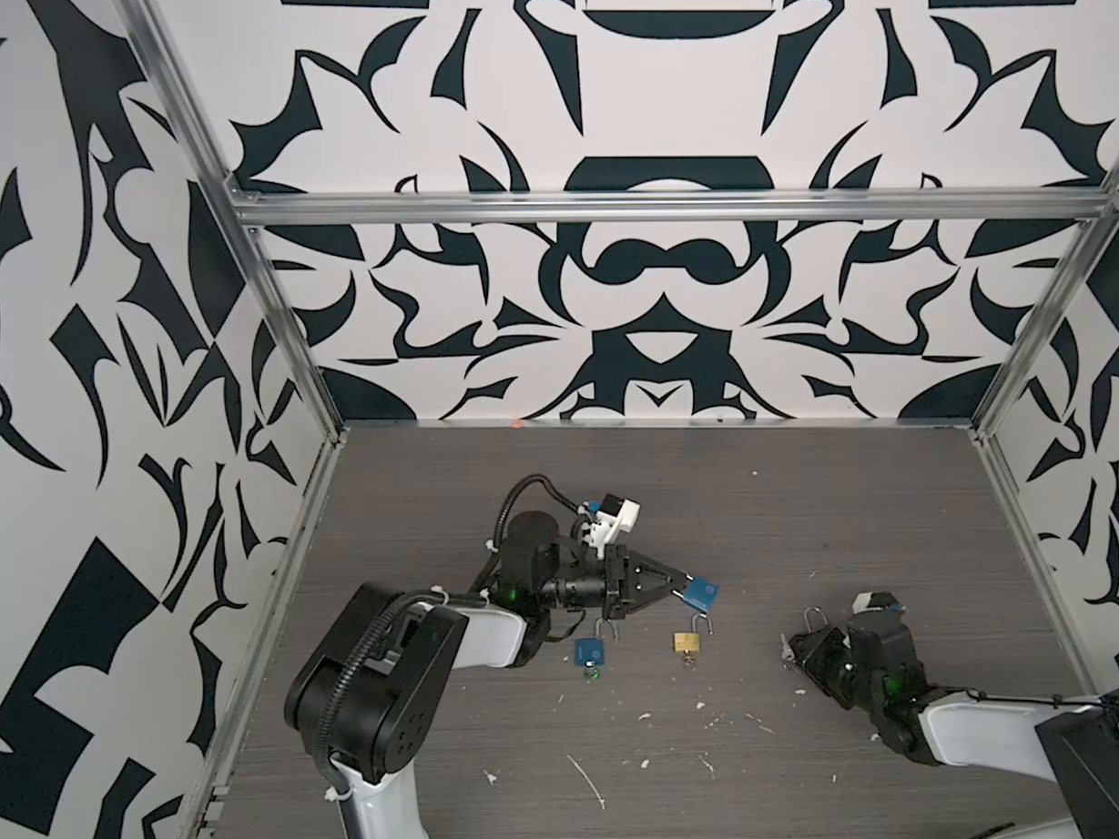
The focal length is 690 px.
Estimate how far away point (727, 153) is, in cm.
92.7
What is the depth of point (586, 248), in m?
1.022
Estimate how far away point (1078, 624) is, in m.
1.050
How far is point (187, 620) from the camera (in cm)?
88.9
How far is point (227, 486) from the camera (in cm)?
97.8
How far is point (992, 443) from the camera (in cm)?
128.8
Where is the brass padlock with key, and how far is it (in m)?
(686, 646), 0.965 m
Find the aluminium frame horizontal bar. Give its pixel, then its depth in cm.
(1071, 205), 96.5 cm
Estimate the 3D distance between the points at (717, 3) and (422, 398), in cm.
75.8
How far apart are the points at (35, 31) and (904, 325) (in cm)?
114.0
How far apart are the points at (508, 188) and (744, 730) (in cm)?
79.8
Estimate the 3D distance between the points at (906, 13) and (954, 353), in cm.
54.5
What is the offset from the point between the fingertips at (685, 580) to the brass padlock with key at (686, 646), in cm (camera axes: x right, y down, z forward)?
1.3, 10.8, 12.3
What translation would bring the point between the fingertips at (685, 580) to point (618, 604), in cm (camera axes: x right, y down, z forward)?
-8.1, 2.6, -2.3
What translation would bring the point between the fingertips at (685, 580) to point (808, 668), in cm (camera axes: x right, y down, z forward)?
15.0, 10.8, 0.0
